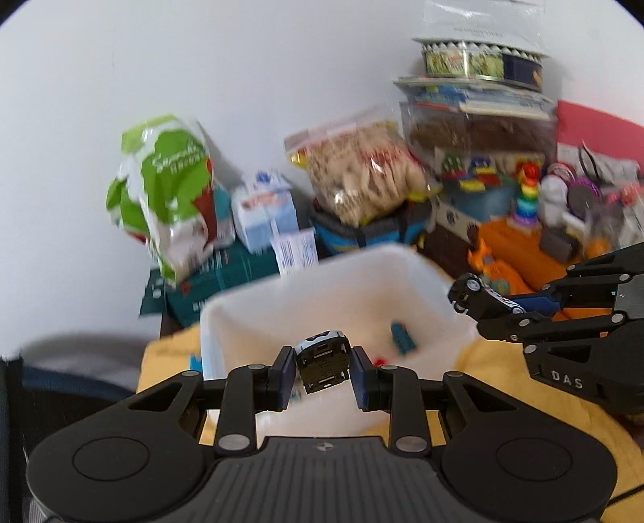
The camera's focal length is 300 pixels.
Query: Is it the case that the surface at <438, 215> is closer to the camera than the surface at <178, 192>? Answer yes or no.
Result: no
Query: How far away does the surface at <526, 221> sit from the point where this was shot?
Result: 43.8 cm
Query: distance from the surface at <178, 192> to the surface at <526, 221>?
Result: 60.1 cm
